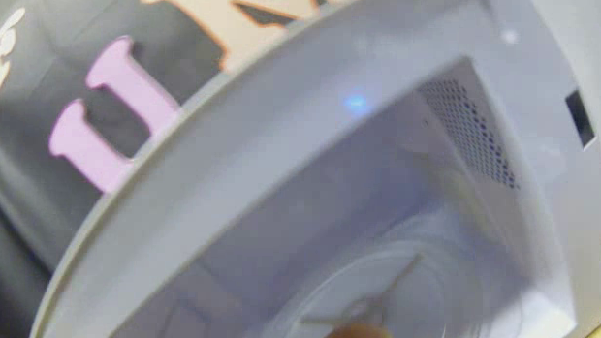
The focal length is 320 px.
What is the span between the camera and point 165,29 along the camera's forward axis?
0.437 metres

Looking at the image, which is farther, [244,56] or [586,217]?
[244,56]

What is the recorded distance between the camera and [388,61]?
7.4 centimetres

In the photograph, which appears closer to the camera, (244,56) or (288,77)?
(288,77)

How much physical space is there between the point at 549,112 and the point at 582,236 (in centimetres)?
6.6

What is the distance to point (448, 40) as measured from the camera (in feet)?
0.238

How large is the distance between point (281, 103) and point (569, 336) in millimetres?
203

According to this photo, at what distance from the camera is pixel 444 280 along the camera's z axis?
214 millimetres

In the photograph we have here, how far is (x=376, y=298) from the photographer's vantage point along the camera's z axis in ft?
0.791

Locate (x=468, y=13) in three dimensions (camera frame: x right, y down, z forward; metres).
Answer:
(0.044, -0.055, 0.070)

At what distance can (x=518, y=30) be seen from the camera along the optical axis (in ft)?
0.228

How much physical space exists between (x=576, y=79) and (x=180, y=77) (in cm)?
49.9

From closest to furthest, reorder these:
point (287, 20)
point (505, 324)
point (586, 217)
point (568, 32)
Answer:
point (568, 32)
point (586, 217)
point (505, 324)
point (287, 20)

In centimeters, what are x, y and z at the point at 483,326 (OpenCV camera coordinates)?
(11.8, 11.4, 15.1)

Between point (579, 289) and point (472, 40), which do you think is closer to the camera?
point (472, 40)

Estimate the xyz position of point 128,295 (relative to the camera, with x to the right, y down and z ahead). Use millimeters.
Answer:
(-63, 45, 88)

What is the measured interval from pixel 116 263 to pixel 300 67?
8.6 cm

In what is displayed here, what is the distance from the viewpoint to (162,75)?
457mm

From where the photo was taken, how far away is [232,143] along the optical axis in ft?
0.257

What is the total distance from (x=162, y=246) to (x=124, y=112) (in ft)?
1.620

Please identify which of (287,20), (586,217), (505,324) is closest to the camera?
(586,217)

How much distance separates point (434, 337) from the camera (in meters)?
0.169

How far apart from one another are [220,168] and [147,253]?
39mm
